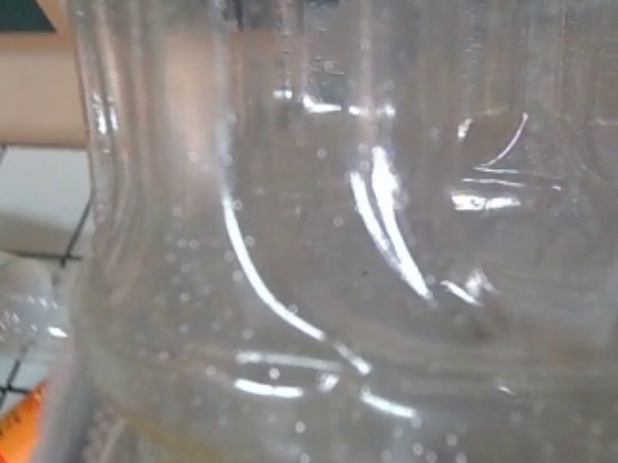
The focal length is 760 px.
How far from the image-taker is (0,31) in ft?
1.782

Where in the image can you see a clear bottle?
(468, 239)

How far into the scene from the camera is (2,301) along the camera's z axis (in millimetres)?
494

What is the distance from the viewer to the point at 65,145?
634 millimetres

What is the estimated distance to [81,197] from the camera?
60.0 centimetres
